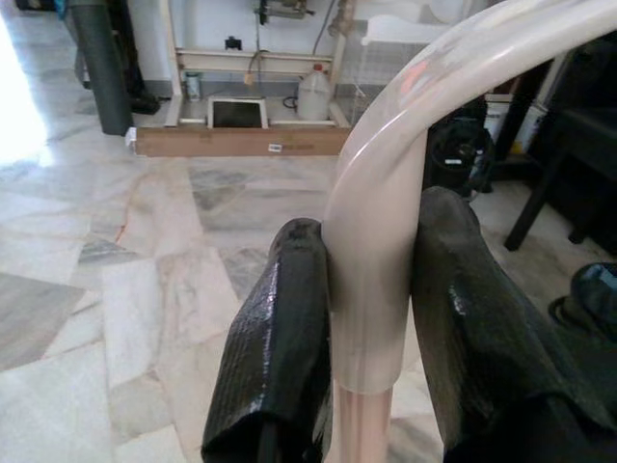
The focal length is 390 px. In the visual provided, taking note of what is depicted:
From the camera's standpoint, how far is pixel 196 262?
3.546 feet

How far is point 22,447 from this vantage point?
2.293ft

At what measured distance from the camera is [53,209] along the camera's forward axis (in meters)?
1.205

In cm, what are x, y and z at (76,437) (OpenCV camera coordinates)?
(-42.8, 39.4, 71.8)

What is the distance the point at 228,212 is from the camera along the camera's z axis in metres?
1.266

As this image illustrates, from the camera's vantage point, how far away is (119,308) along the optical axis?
940mm

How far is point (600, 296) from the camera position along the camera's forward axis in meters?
0.766

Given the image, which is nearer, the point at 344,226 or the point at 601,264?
the point at 344,226

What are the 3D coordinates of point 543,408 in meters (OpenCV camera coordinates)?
(0.042, 0.033, 0.069)

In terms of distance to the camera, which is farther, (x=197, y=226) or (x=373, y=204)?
(x=197, y=226)

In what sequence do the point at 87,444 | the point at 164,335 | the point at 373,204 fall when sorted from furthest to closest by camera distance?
the point at 164,335 → the point at 87,444 → the point at 373,204

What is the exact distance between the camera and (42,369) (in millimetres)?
810

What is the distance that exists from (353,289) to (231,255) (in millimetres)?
1057

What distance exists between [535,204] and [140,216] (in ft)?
3.968

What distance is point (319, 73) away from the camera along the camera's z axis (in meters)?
1.743

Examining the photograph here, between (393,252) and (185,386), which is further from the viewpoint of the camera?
(185,386)

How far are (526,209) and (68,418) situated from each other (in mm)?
1289

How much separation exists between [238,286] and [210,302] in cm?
8.4

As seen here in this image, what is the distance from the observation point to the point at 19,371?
804 mm

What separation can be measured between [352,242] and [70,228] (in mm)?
1280

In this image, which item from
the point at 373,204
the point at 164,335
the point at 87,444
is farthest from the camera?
the point at 164,335

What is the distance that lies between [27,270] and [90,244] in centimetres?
15.7

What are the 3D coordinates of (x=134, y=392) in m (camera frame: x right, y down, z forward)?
(-0.355, 0.342, 0.791)
